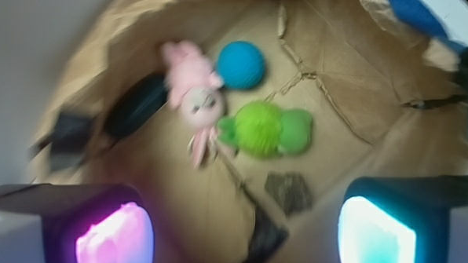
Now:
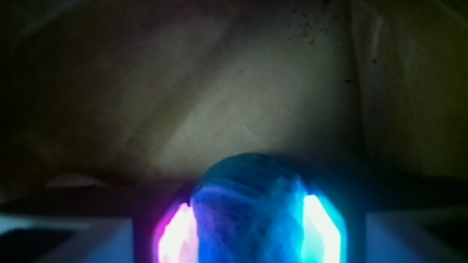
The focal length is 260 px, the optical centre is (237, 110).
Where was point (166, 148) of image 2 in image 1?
[218, 42]
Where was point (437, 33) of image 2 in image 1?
[309, 16]
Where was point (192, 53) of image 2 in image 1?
[231, 13]
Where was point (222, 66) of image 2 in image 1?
[240, 19]
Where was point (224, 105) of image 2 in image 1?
[239, 31]
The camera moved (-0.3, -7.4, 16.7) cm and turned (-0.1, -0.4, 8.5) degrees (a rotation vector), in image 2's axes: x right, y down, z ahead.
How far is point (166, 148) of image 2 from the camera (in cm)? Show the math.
Match in image 1: (218, 42)
Lens distortion: small
Without the rotation = (218, 42) rotated by (0.1, 0.4, -8.5) degrees = (210, 45)
Parallax in y = 45 - 148 = -103 px
Pixels from centre = 45 - 110 = -65 px
Depth = (focal length * move down - pixels from centre * move ahead) / parallax = (260 * (-7.4) - (-65) * 16.7) / (-103) = (-1924 - (-1085.5)) / (-103) = -838.5 / (-103) = 8.1 cm
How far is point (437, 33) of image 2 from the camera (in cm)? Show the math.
Match in image 1: (309, 16)
Lens distortion: too large to triangulate
Depth ~ 7.1 cm
